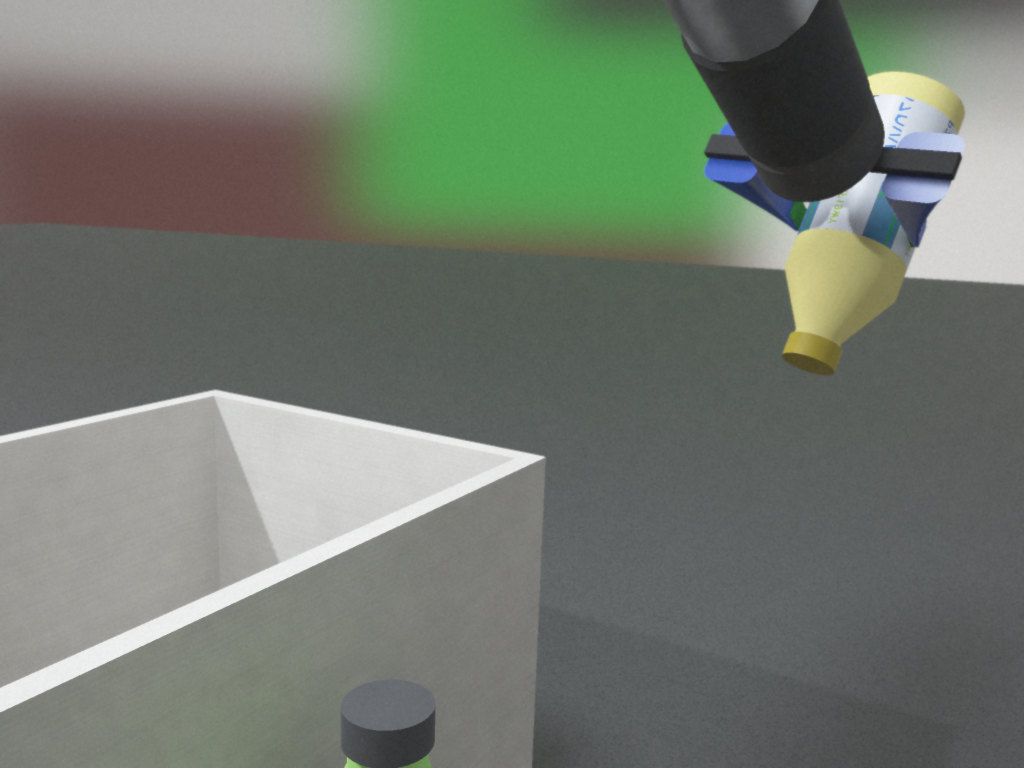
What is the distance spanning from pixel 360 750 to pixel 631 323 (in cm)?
231.4

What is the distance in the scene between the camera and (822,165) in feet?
1.456

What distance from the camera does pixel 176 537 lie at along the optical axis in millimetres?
624

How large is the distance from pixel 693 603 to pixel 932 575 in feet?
0.871

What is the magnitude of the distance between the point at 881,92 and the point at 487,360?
1.455 meters

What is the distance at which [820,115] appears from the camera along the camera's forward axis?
41.4 cm

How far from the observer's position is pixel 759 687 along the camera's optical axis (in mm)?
715

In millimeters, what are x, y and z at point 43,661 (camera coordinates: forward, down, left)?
(551, 162, 273)

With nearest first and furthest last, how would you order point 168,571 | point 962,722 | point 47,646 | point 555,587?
point 47,646
point 168,571
point 962,722
point 555,587

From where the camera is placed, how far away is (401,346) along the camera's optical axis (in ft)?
6.856

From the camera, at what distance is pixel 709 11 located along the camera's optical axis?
363 millimetres

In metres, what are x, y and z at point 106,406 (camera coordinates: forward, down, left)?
(1.479, 0.035, 0.634)

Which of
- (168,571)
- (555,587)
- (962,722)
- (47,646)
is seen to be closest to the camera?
(47,646)

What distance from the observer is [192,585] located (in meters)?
0.641

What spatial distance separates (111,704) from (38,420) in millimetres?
1232

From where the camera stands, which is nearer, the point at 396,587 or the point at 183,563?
the point at 396,587

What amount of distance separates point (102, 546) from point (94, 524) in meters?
0.016

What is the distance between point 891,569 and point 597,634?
348mm

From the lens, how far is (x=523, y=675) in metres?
0.534

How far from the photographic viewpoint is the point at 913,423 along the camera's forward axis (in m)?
1.555

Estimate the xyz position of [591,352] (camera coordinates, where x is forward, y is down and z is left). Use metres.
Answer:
(2.099, -0.070, -0.176)

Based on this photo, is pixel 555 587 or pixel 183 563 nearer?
pixel 183 563
